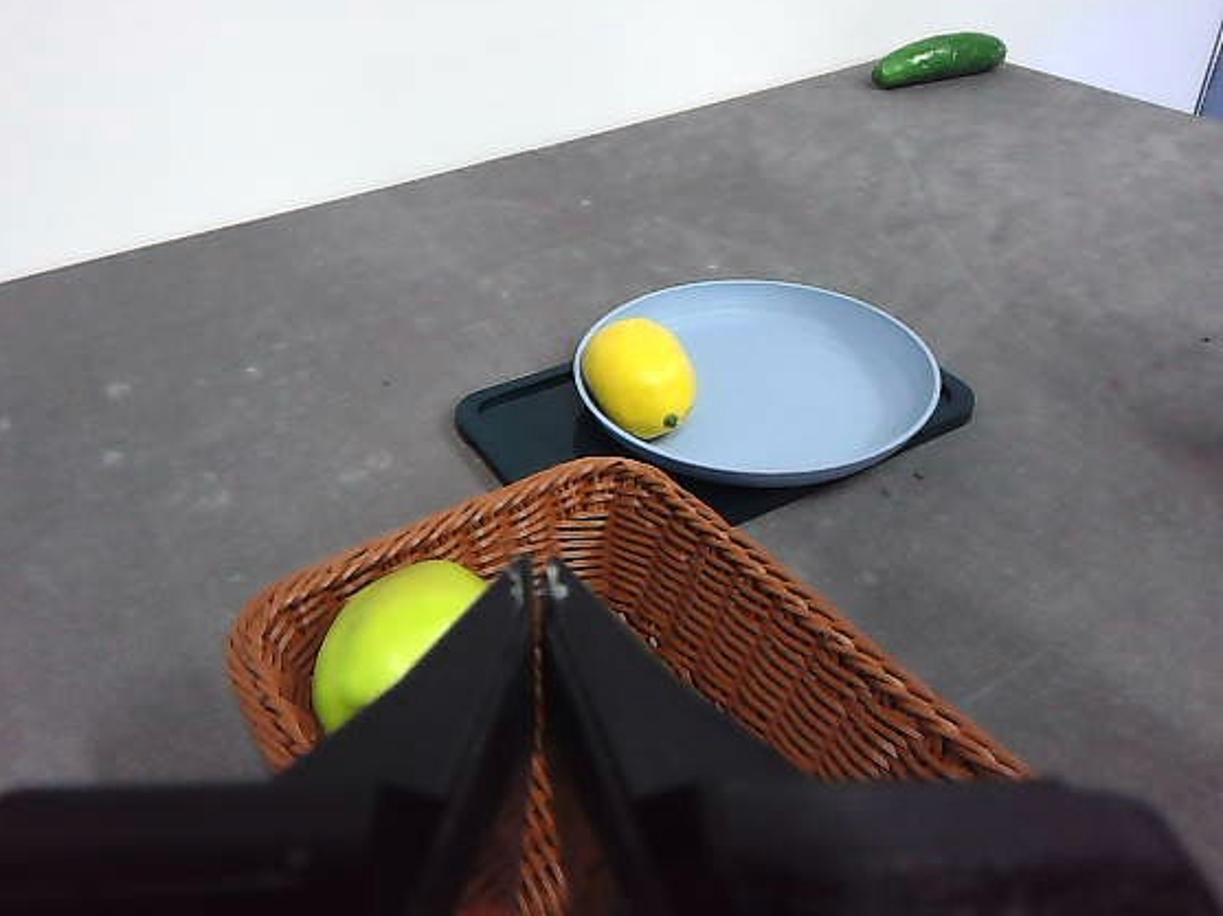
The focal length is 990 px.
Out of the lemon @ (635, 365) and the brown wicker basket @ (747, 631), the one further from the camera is the lemon.
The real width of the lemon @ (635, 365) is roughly 5.4 centimetres.
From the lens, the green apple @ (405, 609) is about 34.6 centimetres away.
